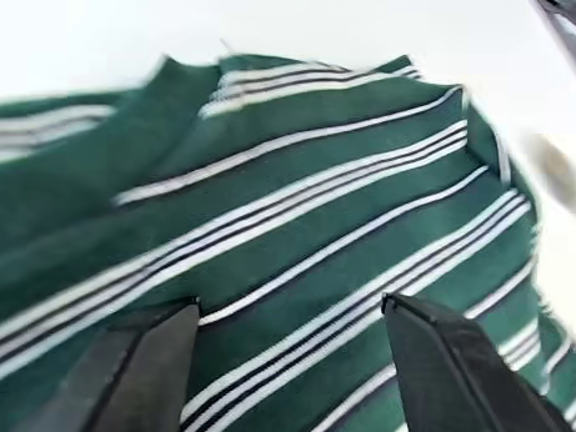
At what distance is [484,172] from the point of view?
182 millimetres

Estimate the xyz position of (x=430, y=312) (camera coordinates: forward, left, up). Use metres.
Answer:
(0.076, -0.030, -0.020)

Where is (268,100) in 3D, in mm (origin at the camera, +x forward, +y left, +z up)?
(137, 7, 39)

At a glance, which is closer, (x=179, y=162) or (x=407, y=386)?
(x=407, y=386)

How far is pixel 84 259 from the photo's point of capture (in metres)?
0.090

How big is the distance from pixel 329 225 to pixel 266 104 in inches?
1.85

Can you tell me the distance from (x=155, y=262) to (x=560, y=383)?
0.551ft

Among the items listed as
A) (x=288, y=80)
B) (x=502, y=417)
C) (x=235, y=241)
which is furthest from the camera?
(x=288, y=80)

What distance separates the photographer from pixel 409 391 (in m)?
0.078

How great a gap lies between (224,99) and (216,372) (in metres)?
0.084

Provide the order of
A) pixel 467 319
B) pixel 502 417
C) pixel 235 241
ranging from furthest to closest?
pixel 235 241
pixel 467 319
pixel 502 417

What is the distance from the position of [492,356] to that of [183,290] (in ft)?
0.241

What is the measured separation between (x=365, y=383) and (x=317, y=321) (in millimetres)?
23

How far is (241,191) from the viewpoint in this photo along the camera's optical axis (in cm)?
11.8

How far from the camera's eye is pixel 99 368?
6.2 cm

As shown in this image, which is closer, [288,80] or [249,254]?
[249,254]

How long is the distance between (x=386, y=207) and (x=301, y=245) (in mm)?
44

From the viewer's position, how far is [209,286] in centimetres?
10.2

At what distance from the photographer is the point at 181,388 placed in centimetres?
7.8

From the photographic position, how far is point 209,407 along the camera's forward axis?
0.090 m

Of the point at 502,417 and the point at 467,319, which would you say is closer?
the point at 502,417

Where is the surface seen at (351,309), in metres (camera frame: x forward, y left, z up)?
(0.118, -0.020, -0.030)

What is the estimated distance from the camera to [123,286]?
9.3 centimetres
